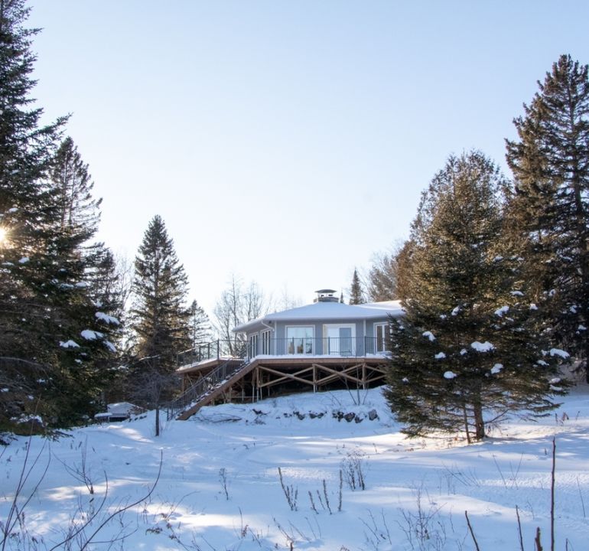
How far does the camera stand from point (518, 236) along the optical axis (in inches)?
825

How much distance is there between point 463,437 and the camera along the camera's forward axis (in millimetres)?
12289

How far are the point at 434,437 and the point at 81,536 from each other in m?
9.41

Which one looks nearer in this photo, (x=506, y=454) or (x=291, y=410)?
(x=506, y=454)

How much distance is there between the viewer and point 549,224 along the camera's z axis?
840 inches

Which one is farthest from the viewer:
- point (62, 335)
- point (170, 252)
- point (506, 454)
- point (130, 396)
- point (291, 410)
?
point (170, 252)

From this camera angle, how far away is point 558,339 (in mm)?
20094

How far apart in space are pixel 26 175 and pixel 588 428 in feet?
40.9

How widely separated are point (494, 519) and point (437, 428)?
6190 millimetres

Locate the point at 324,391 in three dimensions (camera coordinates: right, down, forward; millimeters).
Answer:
(1348, 5169, 24422)

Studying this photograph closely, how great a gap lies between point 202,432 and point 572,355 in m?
13.8

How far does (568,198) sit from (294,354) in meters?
13.1

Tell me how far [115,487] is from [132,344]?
29797 millimetres

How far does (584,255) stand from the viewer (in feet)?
65.9

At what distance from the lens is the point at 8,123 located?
1147cm

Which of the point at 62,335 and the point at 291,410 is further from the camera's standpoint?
the point at 291,410

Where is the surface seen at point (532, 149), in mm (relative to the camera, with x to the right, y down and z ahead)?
(9921, -5239, 22797)

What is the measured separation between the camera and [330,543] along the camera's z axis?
5.11 metres

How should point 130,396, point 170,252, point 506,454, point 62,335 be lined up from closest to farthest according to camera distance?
1. point 506,454
2. point 62,335
3. point 130,396
4. point 170,252

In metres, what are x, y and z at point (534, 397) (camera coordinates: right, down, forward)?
(4.76, 2.42, 10.88)

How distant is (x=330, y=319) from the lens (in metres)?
25.8

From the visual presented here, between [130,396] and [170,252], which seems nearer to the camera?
[130,396]

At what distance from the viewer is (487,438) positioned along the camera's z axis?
37.2 feet
